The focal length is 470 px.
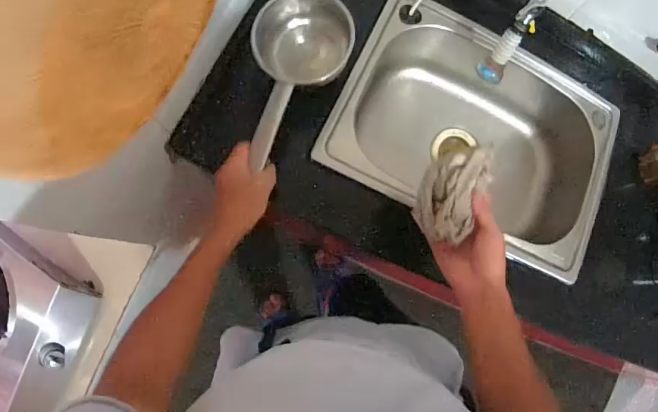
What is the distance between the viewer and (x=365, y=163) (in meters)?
0.724

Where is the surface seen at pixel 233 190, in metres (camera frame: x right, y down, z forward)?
(-0.115, -0.018, 0.555)

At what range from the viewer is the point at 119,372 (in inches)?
16.38

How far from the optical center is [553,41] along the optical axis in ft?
2.504

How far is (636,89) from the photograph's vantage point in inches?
29.78

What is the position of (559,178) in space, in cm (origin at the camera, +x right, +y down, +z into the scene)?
(48.2, -4.6, 88.7)

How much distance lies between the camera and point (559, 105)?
861 millimetres

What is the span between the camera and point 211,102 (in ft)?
2.253

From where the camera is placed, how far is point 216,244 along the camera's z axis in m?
0.524

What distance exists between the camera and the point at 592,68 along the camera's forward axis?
0.766m

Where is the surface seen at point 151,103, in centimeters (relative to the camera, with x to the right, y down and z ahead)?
(-12.4, -6.9, 30.2)

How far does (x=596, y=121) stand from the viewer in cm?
75.9
